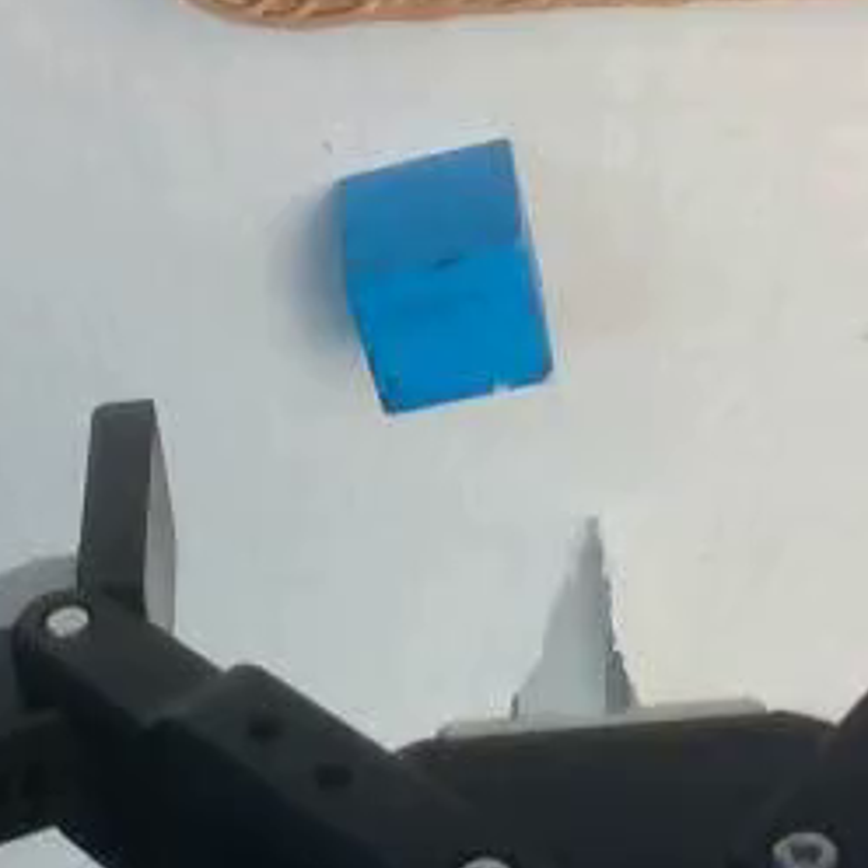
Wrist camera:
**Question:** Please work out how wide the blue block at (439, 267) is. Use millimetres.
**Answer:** ~51 millimetres

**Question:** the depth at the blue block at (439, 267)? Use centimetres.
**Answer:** ~56.4 centimetres

